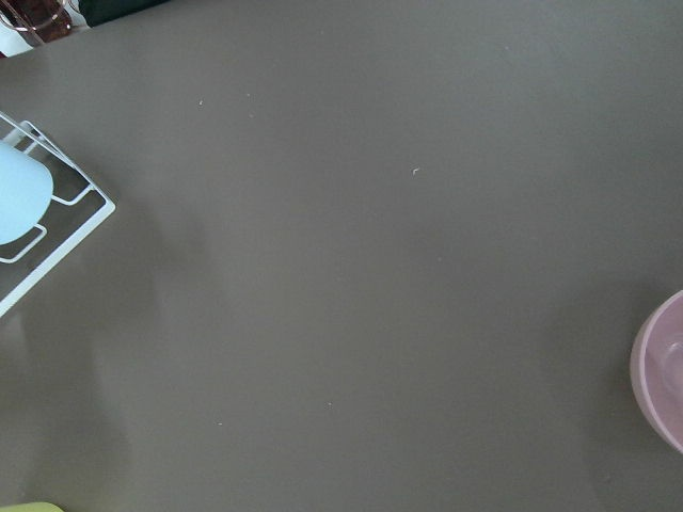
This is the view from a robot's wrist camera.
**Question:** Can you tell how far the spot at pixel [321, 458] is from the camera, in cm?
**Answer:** 39.3

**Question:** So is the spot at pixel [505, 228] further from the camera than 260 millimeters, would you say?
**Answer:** Yes

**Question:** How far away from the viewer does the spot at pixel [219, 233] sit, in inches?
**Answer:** 17.5

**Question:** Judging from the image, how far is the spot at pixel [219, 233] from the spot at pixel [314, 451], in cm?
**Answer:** 20.4

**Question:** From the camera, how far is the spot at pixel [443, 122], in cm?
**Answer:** 45.8

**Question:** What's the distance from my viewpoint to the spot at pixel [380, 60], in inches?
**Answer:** 18.8

